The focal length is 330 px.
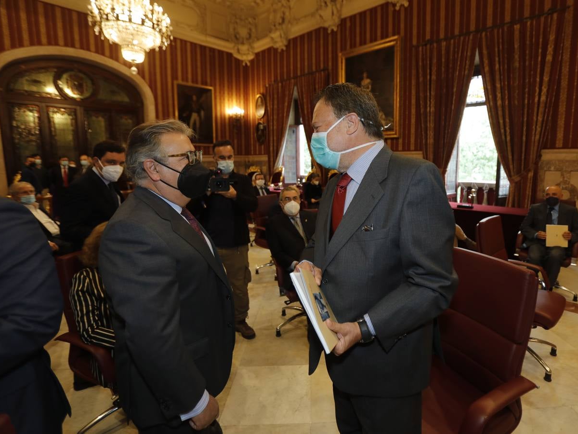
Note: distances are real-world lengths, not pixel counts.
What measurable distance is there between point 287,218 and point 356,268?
2.32 meters

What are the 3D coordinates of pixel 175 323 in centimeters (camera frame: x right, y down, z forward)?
(-36, 34, 105)

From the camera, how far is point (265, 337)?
10.5 ft

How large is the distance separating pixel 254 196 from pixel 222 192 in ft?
1.54

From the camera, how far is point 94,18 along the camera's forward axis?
7.12m

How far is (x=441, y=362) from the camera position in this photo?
1791mm

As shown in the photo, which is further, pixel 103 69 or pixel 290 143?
pixel 290 143

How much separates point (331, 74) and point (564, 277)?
6521 mm

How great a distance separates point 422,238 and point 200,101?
9950mm

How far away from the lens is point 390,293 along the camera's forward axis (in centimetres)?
110

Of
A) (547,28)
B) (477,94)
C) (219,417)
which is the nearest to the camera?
(219,417)

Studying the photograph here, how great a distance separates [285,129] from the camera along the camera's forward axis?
9.86 meters

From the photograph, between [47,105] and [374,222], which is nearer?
[374,222]

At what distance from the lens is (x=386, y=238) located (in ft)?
3.60

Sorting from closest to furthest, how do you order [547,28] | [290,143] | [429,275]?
[429,275], [547,28], [290,143]

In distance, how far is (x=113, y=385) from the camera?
178 centimetres

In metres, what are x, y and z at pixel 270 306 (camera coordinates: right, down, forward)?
(-0.22, 1.05, 3.89)

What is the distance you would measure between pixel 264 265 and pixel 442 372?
3568mm

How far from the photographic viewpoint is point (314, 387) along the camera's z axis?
96.6 inches

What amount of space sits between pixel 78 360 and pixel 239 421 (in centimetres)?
105

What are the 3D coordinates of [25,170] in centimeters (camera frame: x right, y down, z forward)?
(-507, -89, 638)

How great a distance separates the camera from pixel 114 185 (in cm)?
319

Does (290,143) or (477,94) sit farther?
(290,143)
